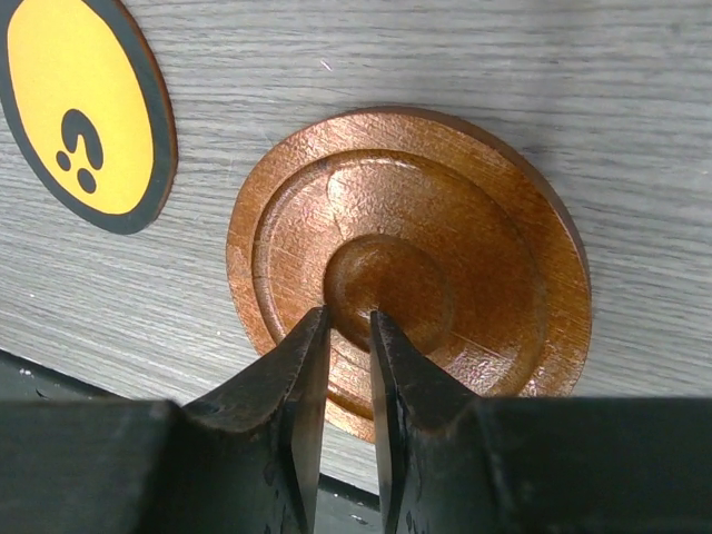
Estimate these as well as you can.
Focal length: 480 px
If I'm looking through this camera, how far away is pixel (540,39)? Tell me briefly. Answer: Estimated at 10.6 cm.
If I'm looking through this camera, how far away is pixel (685,312)? Tell me briefly. Answer: Estimated at 11.6 cm.
If I'm looking through this camera, how far away is pixel (332,388)? Tell me briefly. Answer: Estimated at 16.1 cm.
If I'm looking through this camera, how far away is pixel (518,348)? Tell me briefly. Answer: Estimated at 12.7 cm.
If I'm looking through this camera, how far away is pixel (426,154)? Tell me briefly. Answer: Estimated at 11.8 cm.
If I'm looking through this camera, how far away is pixel (97,217)? Tell me briefly. Answer: Estimated at 18.8 cm.
Find the distance between pixel (198,393) and the camera. Tell me briefly. Answer: It's about 21.2 cm away.
